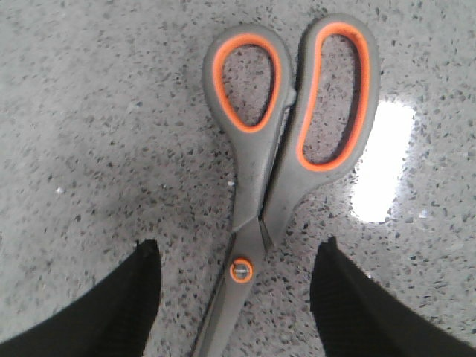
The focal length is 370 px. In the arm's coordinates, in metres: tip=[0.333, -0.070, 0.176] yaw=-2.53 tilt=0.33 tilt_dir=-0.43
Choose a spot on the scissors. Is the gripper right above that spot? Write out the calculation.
Scissors: at (275, 176)
Spot straight below the gripper: (254, 228)
Offset right in the picture ≈ 0.009 m
Offset up in the picture ≈ 0.024 m
Picture right, in the arm's axes = (cos(yaw), sin(yaw)) = (cos(-2.53), sin(-2.53)) = (-0.819, -0.574)
Picture up, in the arm's axes = (-sin(yaw), cos(yaw)) = (0.574, -0.819)
Move = offset right * picture right + offset up * picture up = 0.009 * (-0.819, -0.574) + 0.024 * (0.574, -0.819) = (0.006, -0.025) m
Goal = tip + move = (0.333, -0.070) + (0.006, -0.025) = (0.339, -0.095) m
Length of the move = sqrt(0.006^2 + (-0.025)^2) = 0.026 m
Lined up (within 0.02 m)? 0.026 >= 0.02, so no
